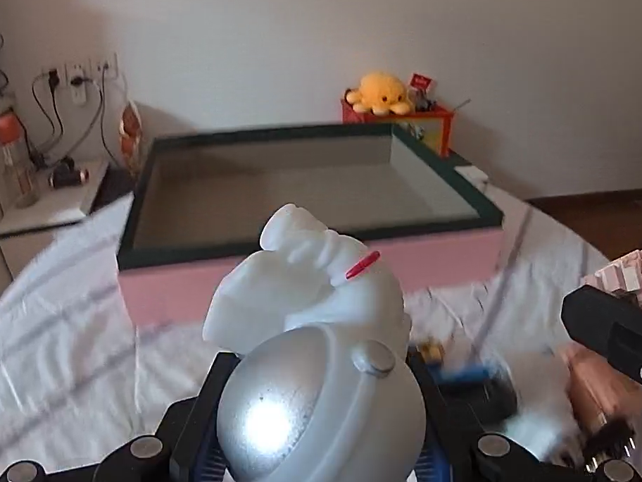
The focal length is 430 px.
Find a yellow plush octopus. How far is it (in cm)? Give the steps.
Position in the image: (381, 94)
Opposite edges: (345, 94), (406, 94)
Size in pixels = 406 - 345 = 61 px
Physical size ≈ 19.0 cm
Depth = focal length * physical size / size in pixels = 430 * 19.0 / 61 = 133.9 cm
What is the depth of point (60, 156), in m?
1.231
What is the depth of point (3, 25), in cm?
95.6
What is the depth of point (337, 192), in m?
0.450
